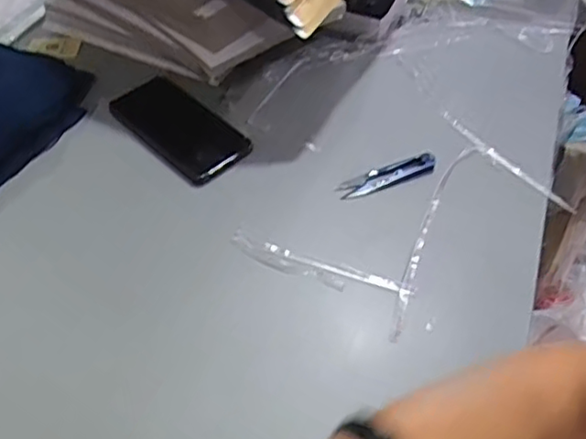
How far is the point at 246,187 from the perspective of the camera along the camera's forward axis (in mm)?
644

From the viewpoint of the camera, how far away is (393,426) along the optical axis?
35.3 cm

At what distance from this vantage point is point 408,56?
2.505ft

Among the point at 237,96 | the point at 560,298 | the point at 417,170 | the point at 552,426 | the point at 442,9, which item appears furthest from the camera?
the point at 560,298

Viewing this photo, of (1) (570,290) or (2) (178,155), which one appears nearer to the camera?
(2) (178,155)

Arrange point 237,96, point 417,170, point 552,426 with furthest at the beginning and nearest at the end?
point 237,96
point 417,170
point 552,426

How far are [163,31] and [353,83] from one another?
0.737ft

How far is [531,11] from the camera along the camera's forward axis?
813 millimetres

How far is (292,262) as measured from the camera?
568 mm

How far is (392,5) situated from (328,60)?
128mm

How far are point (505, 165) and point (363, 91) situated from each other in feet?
0.625

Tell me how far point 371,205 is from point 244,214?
0.128 meters

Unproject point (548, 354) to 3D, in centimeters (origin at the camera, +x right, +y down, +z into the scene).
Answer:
(14.2, 7.5, 36.0)

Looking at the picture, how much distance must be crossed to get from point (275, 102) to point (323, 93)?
0.060m

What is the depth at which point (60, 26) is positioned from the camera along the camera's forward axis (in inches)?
32.26

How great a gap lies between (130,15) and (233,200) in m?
0.270

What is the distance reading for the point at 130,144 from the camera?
0.661 m

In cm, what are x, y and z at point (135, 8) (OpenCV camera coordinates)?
(-17.9, -24.0, 72.9)

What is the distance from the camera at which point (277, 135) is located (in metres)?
0.680

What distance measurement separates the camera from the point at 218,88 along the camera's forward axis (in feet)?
2.383

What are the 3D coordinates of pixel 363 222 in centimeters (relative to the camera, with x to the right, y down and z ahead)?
(6.9, 0.3, 64.1)

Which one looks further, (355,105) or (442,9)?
(442,9)

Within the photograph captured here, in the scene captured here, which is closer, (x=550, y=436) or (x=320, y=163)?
(x=550, y=436)
